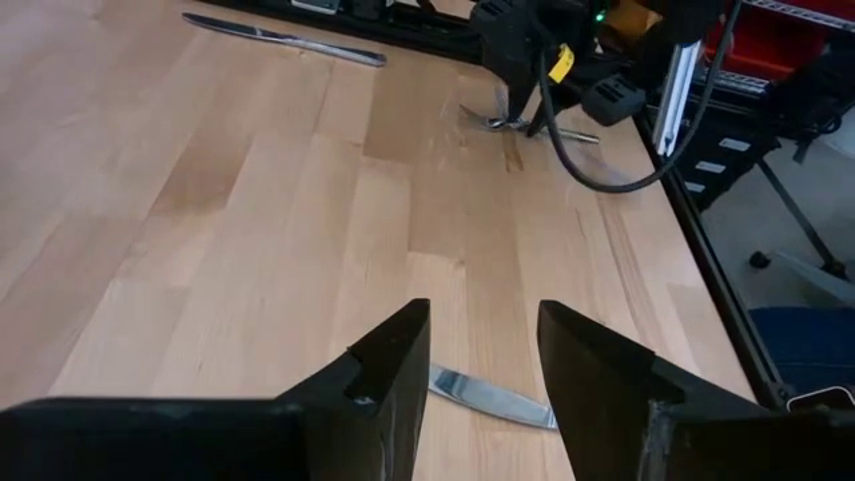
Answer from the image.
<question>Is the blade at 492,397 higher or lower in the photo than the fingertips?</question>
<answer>Lower.</answer>
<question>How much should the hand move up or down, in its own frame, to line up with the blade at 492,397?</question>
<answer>133 mm down.</answer>
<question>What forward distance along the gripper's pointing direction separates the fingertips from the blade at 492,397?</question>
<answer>134 mm forward.</answer>
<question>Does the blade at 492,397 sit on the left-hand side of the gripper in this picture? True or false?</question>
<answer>false</answer>
